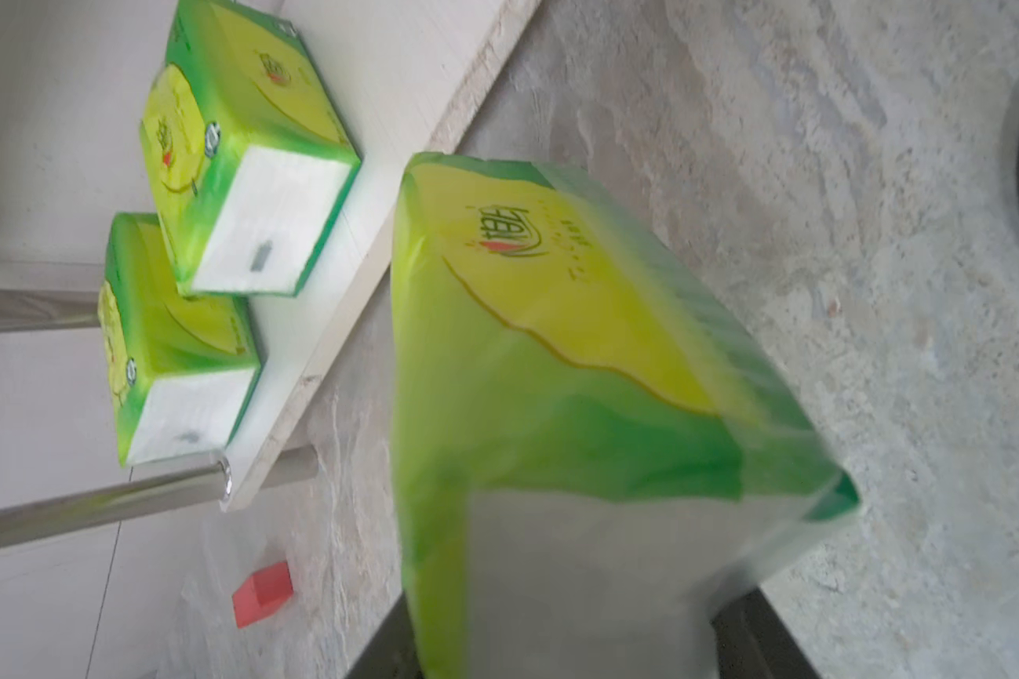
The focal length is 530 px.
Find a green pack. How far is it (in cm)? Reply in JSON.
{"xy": [252, 163], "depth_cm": 24.8}
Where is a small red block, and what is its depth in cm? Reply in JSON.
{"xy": [263, 594], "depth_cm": 45.8}
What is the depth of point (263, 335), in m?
0.364
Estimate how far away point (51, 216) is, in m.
0.414
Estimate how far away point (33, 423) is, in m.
0.492
